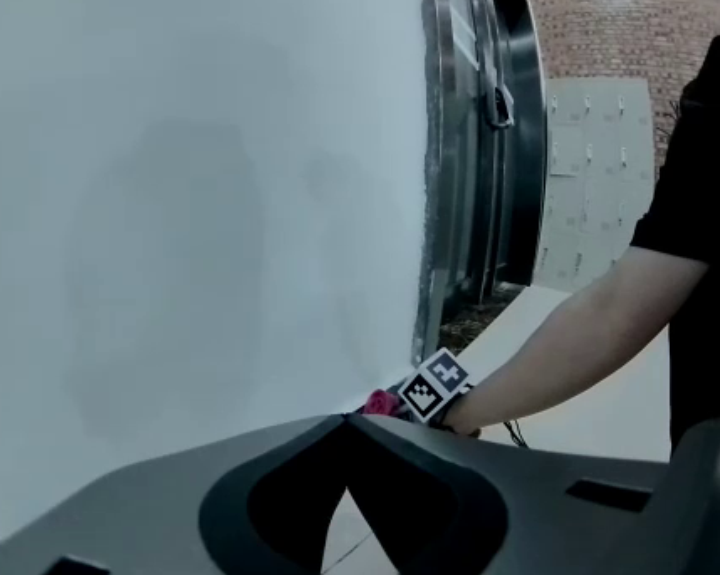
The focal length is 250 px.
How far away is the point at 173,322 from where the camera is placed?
0.674ft

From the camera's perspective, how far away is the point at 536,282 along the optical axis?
1704 millimetres

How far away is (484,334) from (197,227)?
0.92m

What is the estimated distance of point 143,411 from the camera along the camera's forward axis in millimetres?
190

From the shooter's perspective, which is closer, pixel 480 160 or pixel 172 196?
pixel 172 196

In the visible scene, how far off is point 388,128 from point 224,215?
0.29 m

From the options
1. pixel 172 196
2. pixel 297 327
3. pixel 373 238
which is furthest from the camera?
pixel 373 238

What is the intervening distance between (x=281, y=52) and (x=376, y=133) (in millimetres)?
177

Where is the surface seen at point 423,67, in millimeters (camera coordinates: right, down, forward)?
(132, -438, 404)

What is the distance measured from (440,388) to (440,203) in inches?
13.85

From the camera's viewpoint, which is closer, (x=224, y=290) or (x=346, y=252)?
(x=224, y=290)

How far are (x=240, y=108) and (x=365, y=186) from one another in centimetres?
19.6

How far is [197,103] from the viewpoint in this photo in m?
0.18

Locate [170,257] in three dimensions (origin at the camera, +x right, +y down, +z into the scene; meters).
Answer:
(-0.170, -0.026, 0.194)

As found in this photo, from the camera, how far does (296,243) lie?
29.0 cm

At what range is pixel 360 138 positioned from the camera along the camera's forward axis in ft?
1.07

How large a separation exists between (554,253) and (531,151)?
0.76 meters

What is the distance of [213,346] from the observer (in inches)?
9.39

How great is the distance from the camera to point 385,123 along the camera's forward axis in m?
0.36

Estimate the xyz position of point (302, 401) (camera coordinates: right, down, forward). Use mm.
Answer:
(-81, 166, 345)

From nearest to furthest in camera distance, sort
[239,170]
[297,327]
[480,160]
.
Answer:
[239,170]
[297,327]
[480,160]

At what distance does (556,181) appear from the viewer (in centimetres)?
152.3

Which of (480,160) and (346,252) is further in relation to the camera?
(480,160)
